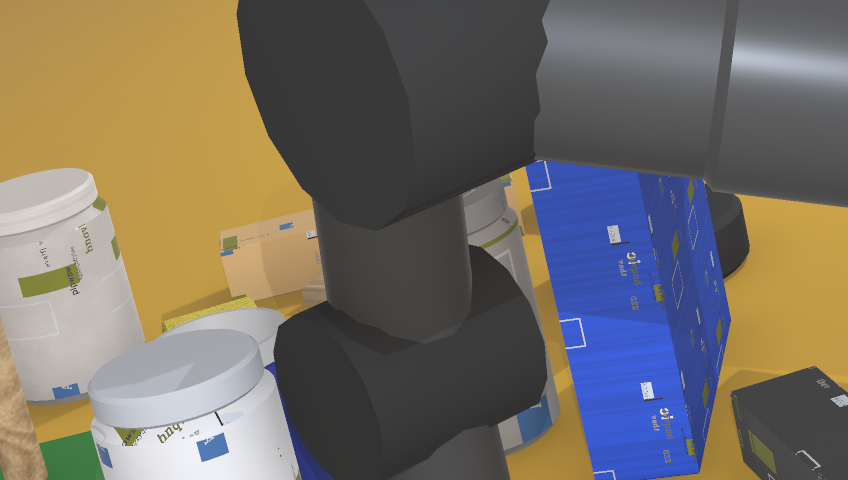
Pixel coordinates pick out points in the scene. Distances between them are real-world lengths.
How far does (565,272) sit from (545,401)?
12.1 cm

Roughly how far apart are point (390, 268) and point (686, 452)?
0.823ft

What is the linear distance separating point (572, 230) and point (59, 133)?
41.39 inches

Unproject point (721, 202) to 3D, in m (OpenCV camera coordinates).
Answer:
(0.176, -0.022, 1.424)

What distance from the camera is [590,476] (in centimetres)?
118.9

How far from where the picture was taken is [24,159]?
2045 millimetres

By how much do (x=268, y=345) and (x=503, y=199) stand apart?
0.478ft

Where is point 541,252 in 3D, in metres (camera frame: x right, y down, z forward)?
(0.074, 0.008, 1.520)

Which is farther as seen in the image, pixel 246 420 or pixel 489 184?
pixel 489 184

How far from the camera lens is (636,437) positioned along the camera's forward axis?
1163 mm

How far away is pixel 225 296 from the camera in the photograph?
5.182ft

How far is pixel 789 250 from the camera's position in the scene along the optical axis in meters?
1.42

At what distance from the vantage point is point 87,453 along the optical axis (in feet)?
4.36

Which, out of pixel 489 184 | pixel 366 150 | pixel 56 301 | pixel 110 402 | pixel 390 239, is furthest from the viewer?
pixel 56 301

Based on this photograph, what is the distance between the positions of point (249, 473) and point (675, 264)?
256mm

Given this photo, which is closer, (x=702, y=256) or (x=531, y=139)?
(x=531, y=139)

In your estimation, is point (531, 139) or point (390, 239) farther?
point (390, 239)

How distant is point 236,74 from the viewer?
7.096ft

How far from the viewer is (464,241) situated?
0.99 m

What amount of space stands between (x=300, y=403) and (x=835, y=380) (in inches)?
13.08

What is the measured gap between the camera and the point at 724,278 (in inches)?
55.28

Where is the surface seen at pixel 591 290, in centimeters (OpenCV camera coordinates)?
(7.9, 2.4, 114.0)

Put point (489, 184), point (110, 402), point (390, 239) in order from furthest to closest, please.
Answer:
1. point (489, 184)
2. point (110, 402)
3. point (390, 239)
